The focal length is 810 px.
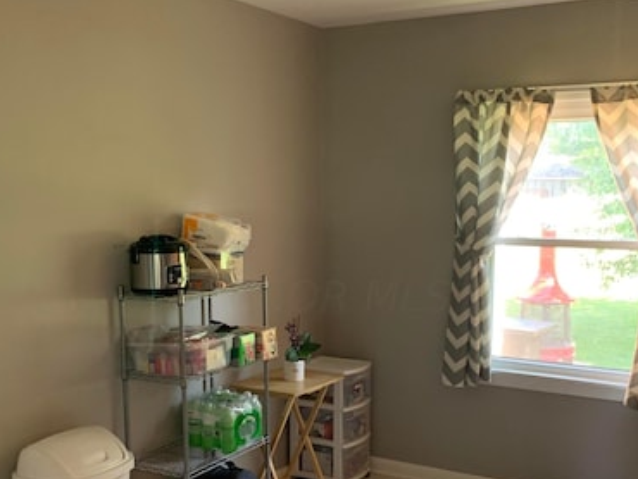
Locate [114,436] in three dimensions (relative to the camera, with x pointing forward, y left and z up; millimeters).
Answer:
(3141, 794, -768)

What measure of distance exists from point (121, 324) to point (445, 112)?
2.01 metres

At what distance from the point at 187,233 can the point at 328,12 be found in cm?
150

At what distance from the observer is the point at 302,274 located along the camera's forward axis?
4.58m

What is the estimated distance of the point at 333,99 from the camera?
468 cm

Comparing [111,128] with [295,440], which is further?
[295,440]

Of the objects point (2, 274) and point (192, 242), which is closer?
point (2, 274)

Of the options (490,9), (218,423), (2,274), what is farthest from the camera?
(490,9)

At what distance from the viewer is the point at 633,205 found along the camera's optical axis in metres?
3.76

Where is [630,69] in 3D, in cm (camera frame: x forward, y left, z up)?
(381, -145, 79)

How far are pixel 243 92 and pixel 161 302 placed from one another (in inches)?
46.1

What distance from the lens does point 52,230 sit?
3141 millimetres

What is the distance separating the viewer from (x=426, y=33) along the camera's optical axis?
4.35m

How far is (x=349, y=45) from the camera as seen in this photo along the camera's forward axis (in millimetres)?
4607

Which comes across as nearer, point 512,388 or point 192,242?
point 192,242

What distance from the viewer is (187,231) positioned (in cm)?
357

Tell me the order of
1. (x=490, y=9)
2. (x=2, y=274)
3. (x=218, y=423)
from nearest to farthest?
(x=2, y=274), (x=218, y=423), (x=490, y=9)

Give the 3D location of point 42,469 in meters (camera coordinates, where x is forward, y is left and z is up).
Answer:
(2.85, 0.97, -0.81)

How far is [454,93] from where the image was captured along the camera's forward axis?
4.29 meters

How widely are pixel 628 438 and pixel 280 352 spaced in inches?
72.9

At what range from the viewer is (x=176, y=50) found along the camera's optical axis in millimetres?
3702

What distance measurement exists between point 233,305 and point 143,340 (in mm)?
731

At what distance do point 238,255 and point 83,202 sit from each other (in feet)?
2.41
